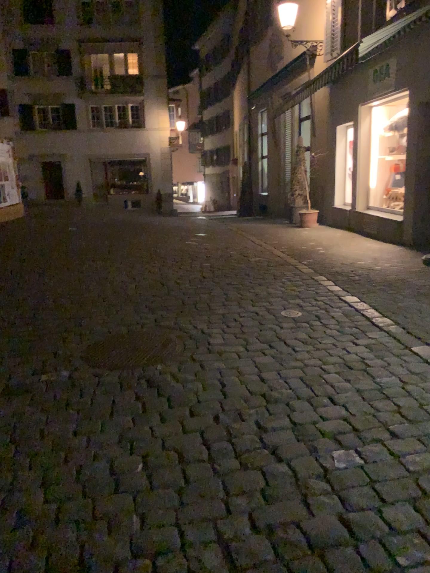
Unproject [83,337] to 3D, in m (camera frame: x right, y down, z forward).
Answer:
(-1.04, 0.46, 3.77)

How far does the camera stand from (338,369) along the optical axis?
3.14m

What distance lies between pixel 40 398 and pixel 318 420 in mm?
1626

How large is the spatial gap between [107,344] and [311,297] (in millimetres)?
2139

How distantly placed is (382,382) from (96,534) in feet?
6.17

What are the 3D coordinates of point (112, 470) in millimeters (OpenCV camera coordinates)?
(-473, 880, 2195)

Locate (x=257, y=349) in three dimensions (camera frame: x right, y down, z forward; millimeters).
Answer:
(324, 513, 3523)

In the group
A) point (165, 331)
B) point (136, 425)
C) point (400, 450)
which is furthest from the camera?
point (165, 331)

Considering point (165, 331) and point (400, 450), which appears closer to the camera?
point (400, 450)

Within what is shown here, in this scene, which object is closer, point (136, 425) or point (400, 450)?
point (400, 450)

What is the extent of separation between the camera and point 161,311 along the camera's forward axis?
14.5ft

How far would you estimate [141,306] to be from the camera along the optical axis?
455cm

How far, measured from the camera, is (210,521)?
187cm

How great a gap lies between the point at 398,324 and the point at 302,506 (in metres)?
2.33

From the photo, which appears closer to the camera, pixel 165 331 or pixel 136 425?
pixel 136 425

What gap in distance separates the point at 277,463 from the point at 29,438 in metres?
1.27

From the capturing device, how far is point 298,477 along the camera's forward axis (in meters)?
2.09

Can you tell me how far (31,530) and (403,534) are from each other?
4.62 ft

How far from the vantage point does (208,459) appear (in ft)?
7.41

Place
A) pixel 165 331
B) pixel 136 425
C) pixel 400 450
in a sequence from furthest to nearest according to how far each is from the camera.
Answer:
pixel 165 331 > pixel 136 425 > pixel 400 450

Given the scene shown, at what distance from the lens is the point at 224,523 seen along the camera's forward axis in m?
1.86

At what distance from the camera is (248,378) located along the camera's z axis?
306 centimetres

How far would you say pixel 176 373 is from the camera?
3133 mm
